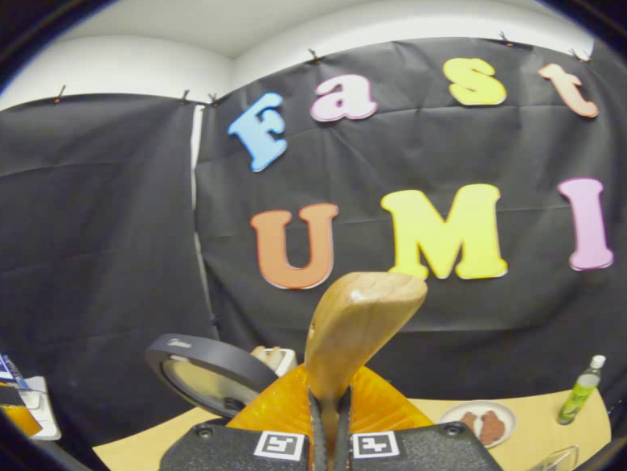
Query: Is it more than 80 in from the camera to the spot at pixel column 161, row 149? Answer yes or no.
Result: No.
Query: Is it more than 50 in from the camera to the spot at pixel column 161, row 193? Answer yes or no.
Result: No.
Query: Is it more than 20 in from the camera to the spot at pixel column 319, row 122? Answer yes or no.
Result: Yes.
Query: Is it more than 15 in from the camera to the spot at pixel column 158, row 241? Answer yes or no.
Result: Yes.
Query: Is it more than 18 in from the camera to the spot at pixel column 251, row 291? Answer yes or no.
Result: Yes.
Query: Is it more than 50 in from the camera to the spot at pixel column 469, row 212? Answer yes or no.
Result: No.
